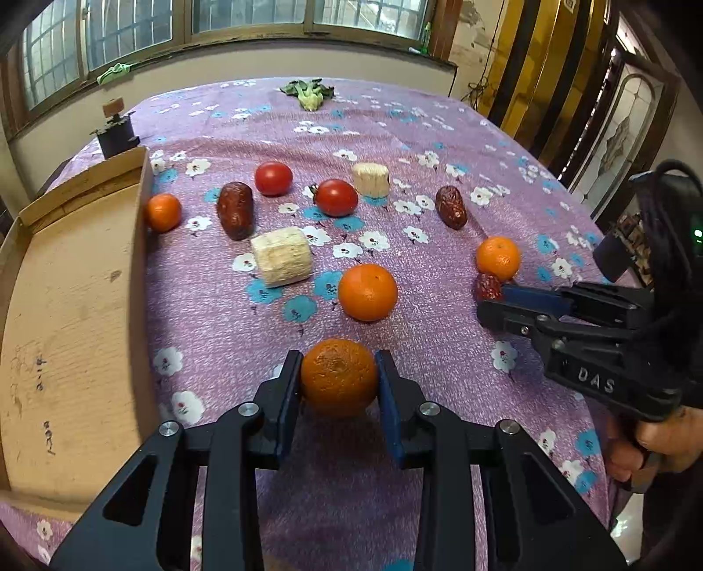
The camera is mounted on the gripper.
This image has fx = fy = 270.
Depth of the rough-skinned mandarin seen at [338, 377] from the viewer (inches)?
Its depth is about 3.9 in.
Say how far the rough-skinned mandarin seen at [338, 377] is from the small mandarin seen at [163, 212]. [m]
Estimated: 0.177 m.
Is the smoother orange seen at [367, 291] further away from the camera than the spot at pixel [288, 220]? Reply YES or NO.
NO
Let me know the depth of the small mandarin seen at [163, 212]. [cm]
17.0 cm, roughly.
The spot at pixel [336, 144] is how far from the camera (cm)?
That's 28.4 cm.
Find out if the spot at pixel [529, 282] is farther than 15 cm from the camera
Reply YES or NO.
YES
